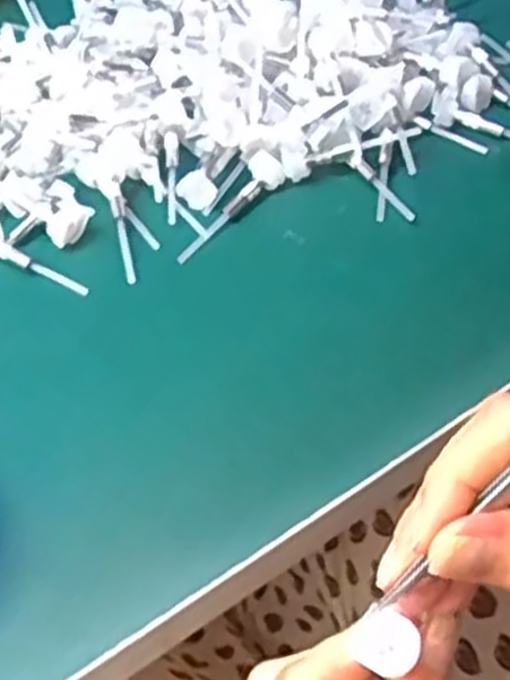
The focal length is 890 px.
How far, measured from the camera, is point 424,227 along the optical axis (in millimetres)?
389

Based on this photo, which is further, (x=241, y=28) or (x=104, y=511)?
(x=241, y=28)

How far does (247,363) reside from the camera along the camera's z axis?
14.37 inches

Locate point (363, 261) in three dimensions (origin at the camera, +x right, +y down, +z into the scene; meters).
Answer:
(0.047, -0.034, 0.381)

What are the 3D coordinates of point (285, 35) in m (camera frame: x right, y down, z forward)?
(0.015, -0.150, 0.424)

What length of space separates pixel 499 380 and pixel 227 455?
10.8cm

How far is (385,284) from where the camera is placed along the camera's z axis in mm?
372

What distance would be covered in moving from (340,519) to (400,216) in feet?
0.48

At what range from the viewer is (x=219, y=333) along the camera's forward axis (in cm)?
37.6

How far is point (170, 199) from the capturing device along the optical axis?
422 millimetres

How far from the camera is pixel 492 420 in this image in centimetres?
24.0

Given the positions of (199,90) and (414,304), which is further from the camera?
(199,90)

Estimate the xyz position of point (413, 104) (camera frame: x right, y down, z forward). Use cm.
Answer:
(7.8, -11.6, 42.2)

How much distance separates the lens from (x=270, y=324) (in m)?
0.37

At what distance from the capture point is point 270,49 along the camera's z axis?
42.4 centimetres

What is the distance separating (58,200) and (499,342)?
8.29 inches

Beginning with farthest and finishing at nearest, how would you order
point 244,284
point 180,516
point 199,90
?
point 199,90
point 244,284
point 180,516

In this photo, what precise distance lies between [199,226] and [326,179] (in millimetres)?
65

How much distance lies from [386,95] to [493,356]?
0.486 feet

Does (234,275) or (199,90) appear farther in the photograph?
(199,90)

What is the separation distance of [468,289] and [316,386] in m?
0.08

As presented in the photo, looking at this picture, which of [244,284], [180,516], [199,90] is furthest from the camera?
[199,90]

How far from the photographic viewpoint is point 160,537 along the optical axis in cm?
33.3
